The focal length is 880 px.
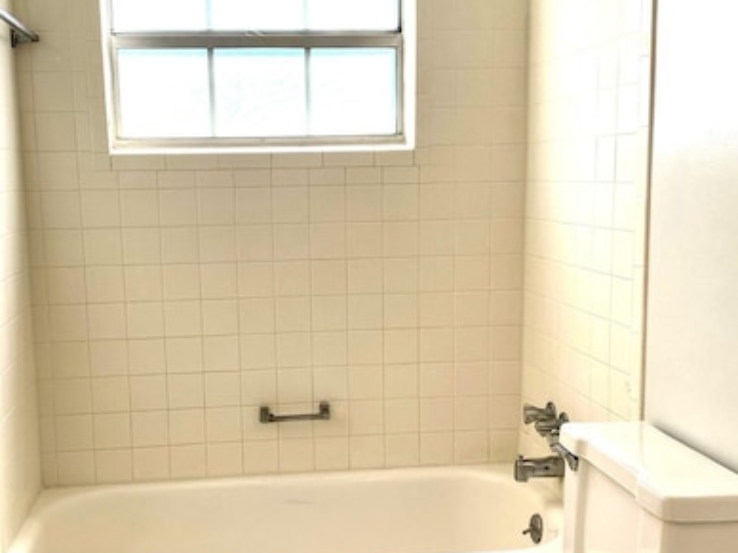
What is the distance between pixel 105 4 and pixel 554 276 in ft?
5.39

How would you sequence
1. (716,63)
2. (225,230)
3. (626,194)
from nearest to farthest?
(716,63)
(626,194)
(225,230)

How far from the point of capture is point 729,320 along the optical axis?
1744 mm

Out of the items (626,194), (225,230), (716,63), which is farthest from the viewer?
(225,230)

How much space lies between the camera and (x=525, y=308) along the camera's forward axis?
117 inches

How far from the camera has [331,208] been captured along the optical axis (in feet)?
9.39

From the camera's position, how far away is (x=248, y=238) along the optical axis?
2.82 metres

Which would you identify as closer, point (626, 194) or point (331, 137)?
point (626, 194)

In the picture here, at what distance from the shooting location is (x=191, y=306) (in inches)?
111

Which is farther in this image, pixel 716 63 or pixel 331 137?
pixel 331 137

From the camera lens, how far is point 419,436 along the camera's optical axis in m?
3.00

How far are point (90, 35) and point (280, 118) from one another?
66 centimetres

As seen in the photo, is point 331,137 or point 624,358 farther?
point 331,137

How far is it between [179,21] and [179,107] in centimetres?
28

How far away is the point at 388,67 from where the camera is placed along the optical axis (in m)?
2.99

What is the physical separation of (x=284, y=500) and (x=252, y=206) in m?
0.97

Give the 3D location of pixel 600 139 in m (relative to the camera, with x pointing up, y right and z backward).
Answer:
(0.36, 0.60, -2.35)

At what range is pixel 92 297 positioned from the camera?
276 centimetres

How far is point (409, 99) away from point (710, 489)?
1708 mm

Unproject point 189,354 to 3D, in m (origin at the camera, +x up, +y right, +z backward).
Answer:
(-0.25, -0.58, -2.83)

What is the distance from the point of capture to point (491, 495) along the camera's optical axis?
9.50 ft

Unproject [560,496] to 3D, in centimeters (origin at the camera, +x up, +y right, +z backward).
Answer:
(-65, 56, -264)

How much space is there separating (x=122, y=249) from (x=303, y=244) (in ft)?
1.89
